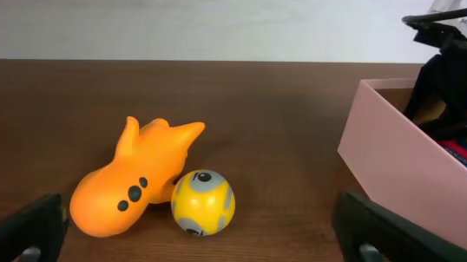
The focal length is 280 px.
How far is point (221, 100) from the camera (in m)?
0.475
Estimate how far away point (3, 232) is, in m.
0.067
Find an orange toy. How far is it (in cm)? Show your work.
Pixel: (130, 184)
Endpoints: (92, 235), (172, 127)
Apparent size = sqrt((172 - 92)^2 + (235 - 127)^2) = 134 px
Actual size: about 12.8 cm
Depth = focal length * actual size / apparent size = 280 * 12.8 / 134 = 26.7 cm
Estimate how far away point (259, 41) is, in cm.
59.2
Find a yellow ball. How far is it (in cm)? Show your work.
Pixel: (202, 201)
Endpoints: (203, 170), (203, 235)
Apparent size = 235 - 170 = 65 px
Actual size: about 5.5 cm
Depth = focal length * actual size / apparent size = 280 * 5.5 / 65 = 23.7 cm
